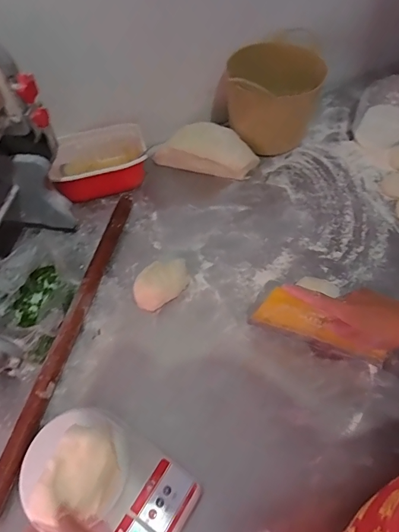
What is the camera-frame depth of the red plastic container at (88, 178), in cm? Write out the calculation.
Opposite edges: (48, 174), (146, 152)
Physical size across the line of sight ≈ 20.5 cm
Size in pixels = √((146 − 48)² + (174 − 152)²) = 100 px
Focal length ≈ 380 px
Depth = focal length × physical size / size in pixels = 380 × 20.5 / 100 = 77.9 cm
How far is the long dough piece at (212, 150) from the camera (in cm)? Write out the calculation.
Opposite edges: (159, 145), (257, 165)
Physical size across the line of sight ≈ 21.5 cm
Size in pixels = √((257 − 159)² + (165 − 145)²) = 100 px
Depth = focal length × physical size / size in pixels = 380 × 21.5 / 100 = 81.7 cm
